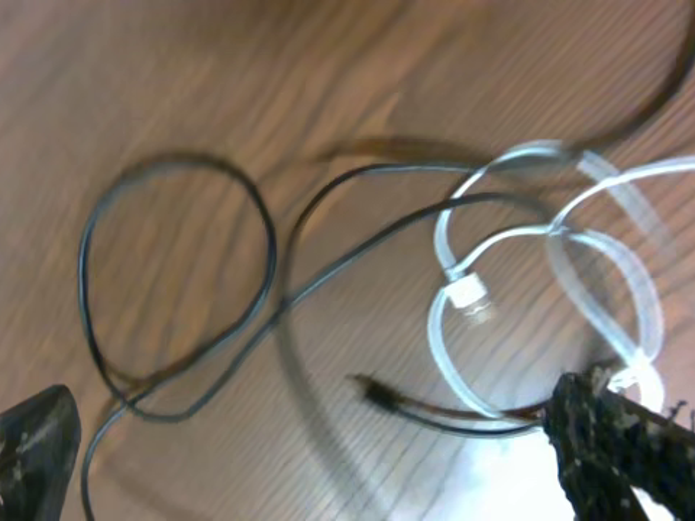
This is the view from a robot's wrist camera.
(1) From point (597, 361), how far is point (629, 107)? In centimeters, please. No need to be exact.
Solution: 14 cm
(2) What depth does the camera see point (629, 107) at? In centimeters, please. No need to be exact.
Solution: 26 cm
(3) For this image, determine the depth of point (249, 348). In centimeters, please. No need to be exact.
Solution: 29 cm
